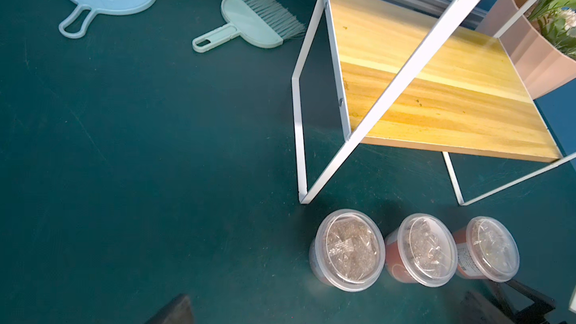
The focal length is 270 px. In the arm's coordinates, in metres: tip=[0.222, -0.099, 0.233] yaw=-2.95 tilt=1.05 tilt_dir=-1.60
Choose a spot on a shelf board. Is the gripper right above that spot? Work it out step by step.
Shelf board: at (466, 109)
Spot straight below the gripper: (248, 308)
Error right in the image ≈ 0.190 m
Error up in the image ≈ 0.175 m
Image right, in the arm's axes = (cos(yaw), sin(yaw)) = (cos(-2.95), sin(-2.95)) = (-0.982, -0.190)
Image up, in the arm's axes = (-sin(yaw), cos(yaw)) = (0.190, -0.982)
Move = error right × image right + error up × image up = 0.190 × (-0.982, -0.190) + 0.175 × (0.190, -0.982) = (-0.153, -0.208) m
New position = tip + move = (0.222, -0.099) + (-0.153, -0.208) = (0.069, -0.307) m
Distance to move = √((-0.153)² + (-0.208)²) = 0.258 m
Lined up (within 0.02 m)? 0.258 ≥ 0.02, so no
